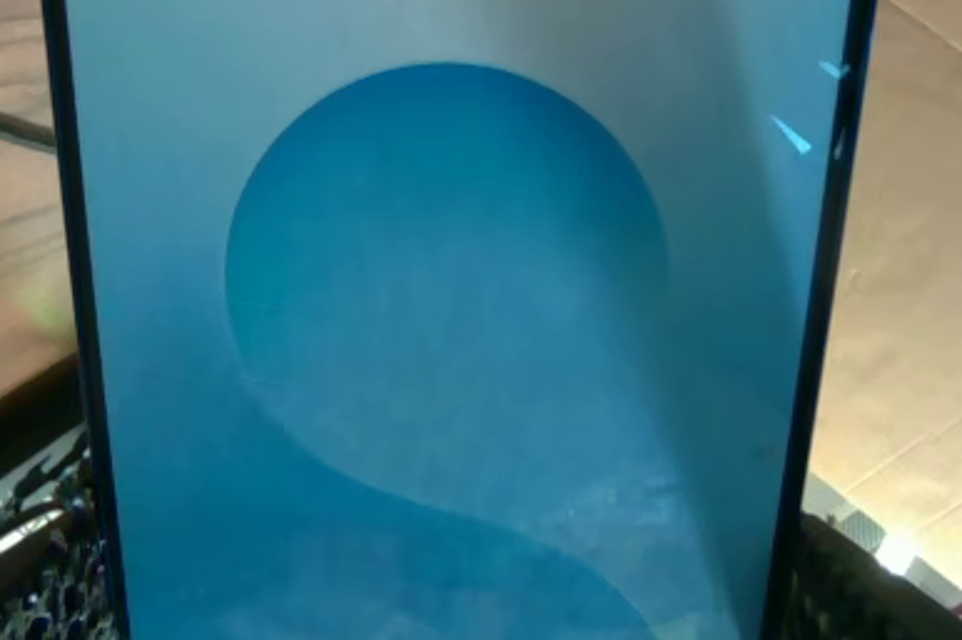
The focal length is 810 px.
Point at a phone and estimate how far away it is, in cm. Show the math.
Location: (457, 48)
Opposite edges: (73, 268), (833, 268)
Apparent size = 833 - 73 = 760 px
Actual size ≈ 7.5 cm
Distance = focal length · actual size / apparent size = 810 · 7.5 / 760 = 8.0 cm
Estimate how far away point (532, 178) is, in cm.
7.8
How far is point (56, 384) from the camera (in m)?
0.413
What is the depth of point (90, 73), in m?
0.075
